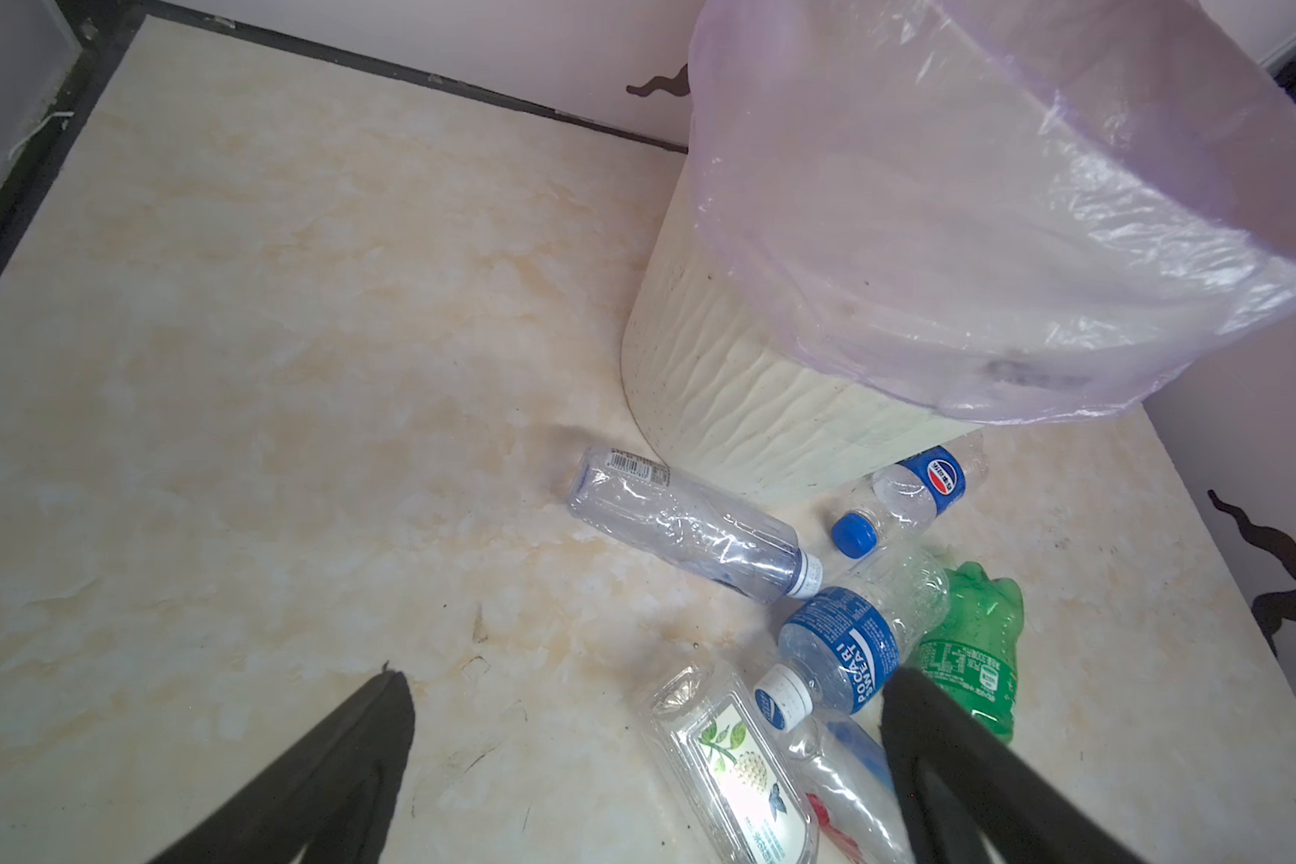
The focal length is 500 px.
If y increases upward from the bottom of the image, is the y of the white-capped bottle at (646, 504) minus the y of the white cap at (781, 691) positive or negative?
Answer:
positive
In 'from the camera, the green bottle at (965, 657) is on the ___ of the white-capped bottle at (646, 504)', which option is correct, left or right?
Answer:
right
